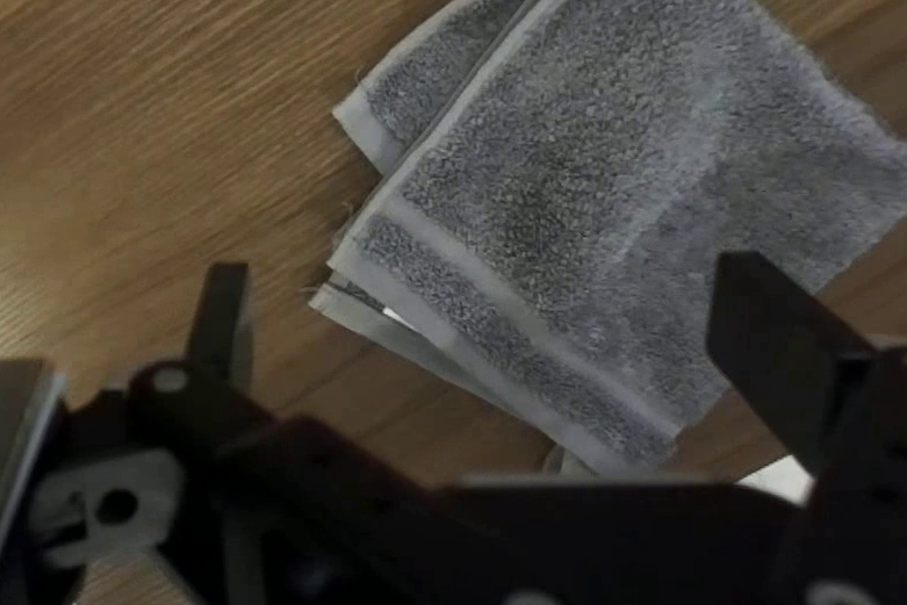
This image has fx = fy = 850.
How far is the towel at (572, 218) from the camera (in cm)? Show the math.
Real size ~ 18.0 cm
Opposite edges: (433, 373), (762, 8)
Size in the image = sqrt((762 - 433)**2 + (373 - 8)**2) = 491 px
Distance = focal length * real size / size in the image = 850 * 18.0 / 491 = 31.2 cm
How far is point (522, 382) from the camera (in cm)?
32.8
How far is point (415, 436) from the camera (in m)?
0.377
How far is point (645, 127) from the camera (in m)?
0.294
